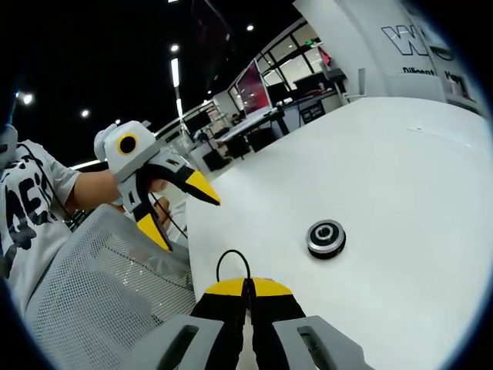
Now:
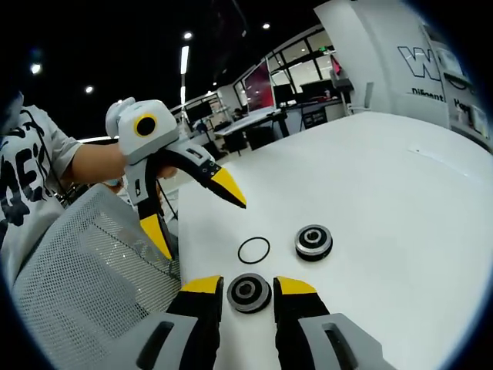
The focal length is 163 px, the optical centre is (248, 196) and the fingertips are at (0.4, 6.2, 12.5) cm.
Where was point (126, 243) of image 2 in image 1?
[138, 261]
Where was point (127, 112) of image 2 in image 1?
[110, 136]
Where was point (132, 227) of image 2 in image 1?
[143, 244]
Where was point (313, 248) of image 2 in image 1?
[325, 245]
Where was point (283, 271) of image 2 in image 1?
[296, 272]
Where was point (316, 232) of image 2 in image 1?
[328, 227]
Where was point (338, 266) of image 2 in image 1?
[354, 261]
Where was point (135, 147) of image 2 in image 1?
[122, 165]
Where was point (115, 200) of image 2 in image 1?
[122, 220]
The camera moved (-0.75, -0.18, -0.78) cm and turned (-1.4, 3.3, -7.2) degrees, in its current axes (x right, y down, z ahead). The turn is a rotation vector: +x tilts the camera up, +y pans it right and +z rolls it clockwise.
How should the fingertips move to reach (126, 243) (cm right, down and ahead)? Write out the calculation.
Same point in image 1: (138, 261)
Lens distortion: too large to triangulate
Estimated depth ≈ 18.8 cm
Right of the camera ≈ -18.2 cm
Down from the camera ≈ 7.1 cm
From the fingertips = (right, down, depth) - fingertips = (-18.2, 7.1, 18.8) - (0.4, 6.2, 12.5) = (-18.6, 0.9, 6.3) cm
Between the fingers? no
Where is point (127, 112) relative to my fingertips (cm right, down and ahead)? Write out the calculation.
Same point in image 1: (110, 136)
Lens distortion: too large to triangulate
Estimated depth ≈ 13.5 cm
Right of the camera ≈ -14.3 cm
Down from the camera ≈ -10.0 cm
From the fingertips = (right, down, depth) - fingertips = (-14.3, -10.0, 13.5) - (0.4, 6.2, 12.5) = (-14.7, -16.2, 1.0) cm
Between the fingers? no
